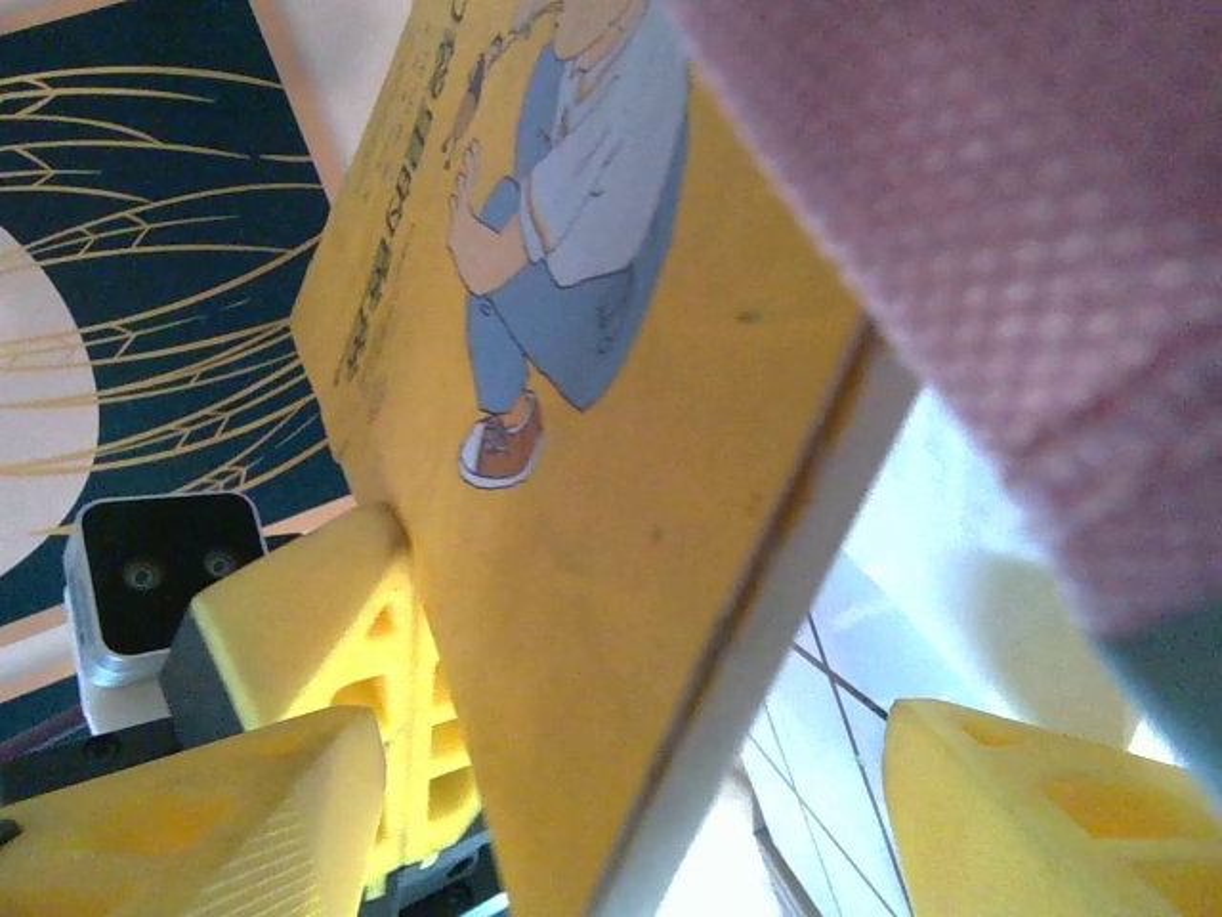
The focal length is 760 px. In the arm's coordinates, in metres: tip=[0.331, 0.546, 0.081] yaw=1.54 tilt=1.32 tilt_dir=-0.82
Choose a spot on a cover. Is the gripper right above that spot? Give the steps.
Cover: at (573, 478)
Where the gripper would land: (627, 745)
Error right in the picture ≈ -0.028 m
Error up in the picture ≈ 0.022 m
Picture right, in the arm's axes = (cos(yaw), sin(yaw)) = (cos(1.54), sin(1.54)) = (0.031, 1.000)
Picture up, in the arm's axes = (-sin(yaw), cos(yaw)) = (-1.000, 0.031)
Move = error right · picture right + error up · picture up = -0.028 · (0.031, 1.000) + 0.022 · (-1.000, 0.031) = (-0.023, -0.027) m
New position = tip + move = (0.331, 0.546) + (-0.023, -0.027) = (0.308, 0.519) m
Distance to move = √((-0.023)² + (-0.027)²) = 0.035 m
Lined up (within 0.02 m)? 0.035 ≥ 0.02, so no
